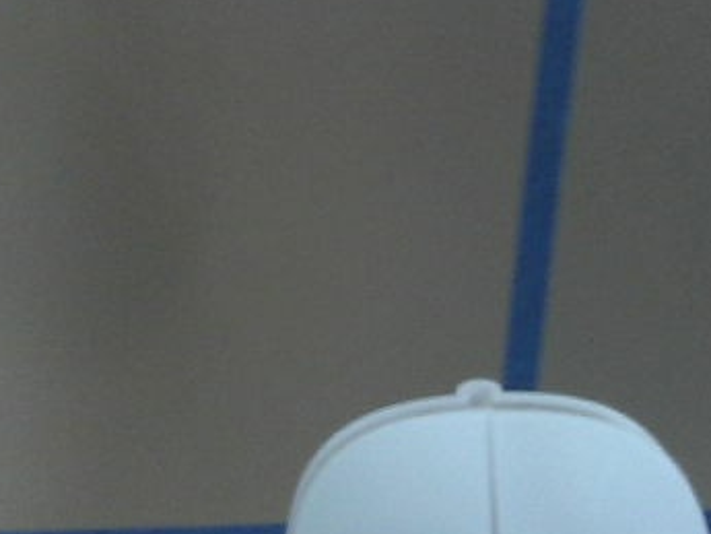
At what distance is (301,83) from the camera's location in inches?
9.26

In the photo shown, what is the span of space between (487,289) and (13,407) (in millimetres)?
126

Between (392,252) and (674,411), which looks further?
(674,411)

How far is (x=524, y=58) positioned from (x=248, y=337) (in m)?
0.101

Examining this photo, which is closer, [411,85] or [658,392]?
[411,85]

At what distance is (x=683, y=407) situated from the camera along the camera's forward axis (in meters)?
0.270

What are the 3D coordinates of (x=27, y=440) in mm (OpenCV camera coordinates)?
(-84, 45, 255)

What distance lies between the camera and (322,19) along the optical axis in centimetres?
23.1

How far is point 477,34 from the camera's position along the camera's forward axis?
233 millimetres

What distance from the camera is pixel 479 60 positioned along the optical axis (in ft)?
0.772

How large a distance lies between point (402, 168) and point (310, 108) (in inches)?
1.09

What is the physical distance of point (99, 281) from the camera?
0.246 meters

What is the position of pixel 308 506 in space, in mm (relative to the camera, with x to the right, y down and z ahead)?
(-6, 31, 125)

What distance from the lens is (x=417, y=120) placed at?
0.239m

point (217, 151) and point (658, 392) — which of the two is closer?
point (217, 151)

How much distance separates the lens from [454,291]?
252 mm

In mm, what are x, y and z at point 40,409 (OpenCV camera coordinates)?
(-81, 36, 253)

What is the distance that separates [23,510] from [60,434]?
2.3 cm

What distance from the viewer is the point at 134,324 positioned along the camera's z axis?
24.9 cm

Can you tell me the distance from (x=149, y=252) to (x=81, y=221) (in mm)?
18
